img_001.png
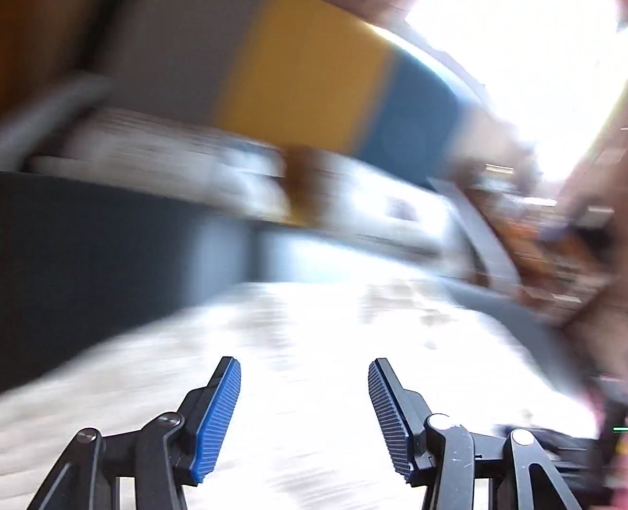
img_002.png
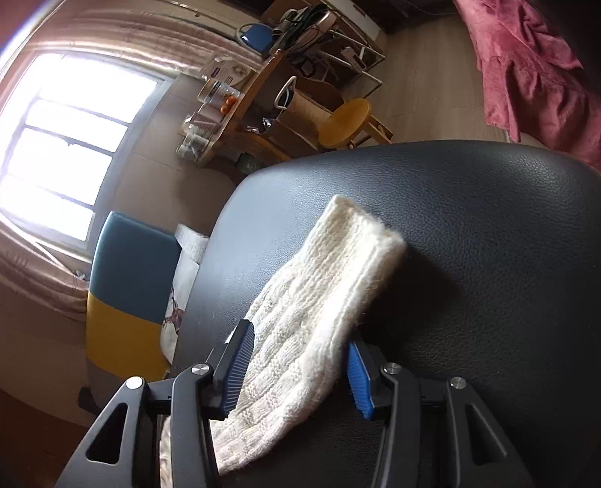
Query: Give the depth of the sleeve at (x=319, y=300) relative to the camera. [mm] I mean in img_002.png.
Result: 140 mm
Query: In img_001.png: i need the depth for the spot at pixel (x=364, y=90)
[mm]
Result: 755 mm
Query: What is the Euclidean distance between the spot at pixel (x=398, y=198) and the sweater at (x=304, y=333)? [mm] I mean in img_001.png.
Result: 660 mm
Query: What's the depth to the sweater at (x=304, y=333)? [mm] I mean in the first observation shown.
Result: 251 mm
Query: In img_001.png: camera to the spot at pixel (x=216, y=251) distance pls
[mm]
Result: 297 mm
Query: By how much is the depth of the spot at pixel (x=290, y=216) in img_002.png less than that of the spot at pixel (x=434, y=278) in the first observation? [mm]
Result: 277 mm
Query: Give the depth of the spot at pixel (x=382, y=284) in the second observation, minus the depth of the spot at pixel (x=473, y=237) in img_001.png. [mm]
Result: -741 mm
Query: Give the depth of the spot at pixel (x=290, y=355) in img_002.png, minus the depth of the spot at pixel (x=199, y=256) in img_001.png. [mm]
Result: -135 mm
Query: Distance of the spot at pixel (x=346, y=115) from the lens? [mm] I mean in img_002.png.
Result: 743 mm
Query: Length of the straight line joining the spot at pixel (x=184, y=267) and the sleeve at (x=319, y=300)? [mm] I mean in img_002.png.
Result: 737 mm
